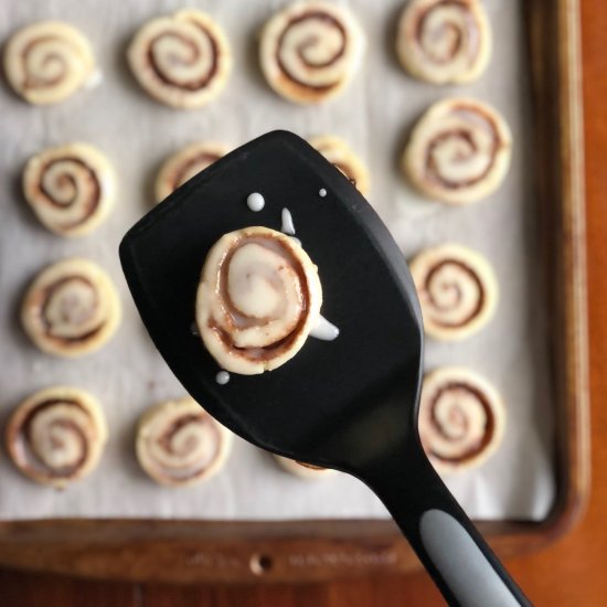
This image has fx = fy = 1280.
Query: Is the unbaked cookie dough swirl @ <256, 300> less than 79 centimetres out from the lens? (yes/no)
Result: yes
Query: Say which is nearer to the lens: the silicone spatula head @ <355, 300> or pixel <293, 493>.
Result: The silicone spatula head @ <355, 300>.
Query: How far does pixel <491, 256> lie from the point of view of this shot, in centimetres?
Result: 52.9 centimetres.
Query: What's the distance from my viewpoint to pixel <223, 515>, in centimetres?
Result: The depth is 52.1 centimetres.
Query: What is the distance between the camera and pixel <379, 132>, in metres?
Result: That's 0.532 metres.
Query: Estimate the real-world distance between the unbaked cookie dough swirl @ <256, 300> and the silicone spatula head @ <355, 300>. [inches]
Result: Roughly 1.2 inches in a straight line.
